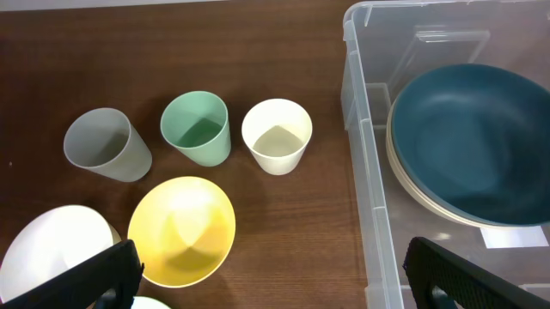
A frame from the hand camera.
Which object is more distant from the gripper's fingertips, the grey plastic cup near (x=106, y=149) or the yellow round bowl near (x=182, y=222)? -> grey plastic cup
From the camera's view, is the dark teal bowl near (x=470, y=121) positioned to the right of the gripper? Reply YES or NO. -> YES.
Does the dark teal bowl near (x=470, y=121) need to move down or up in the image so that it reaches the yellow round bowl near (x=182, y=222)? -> down
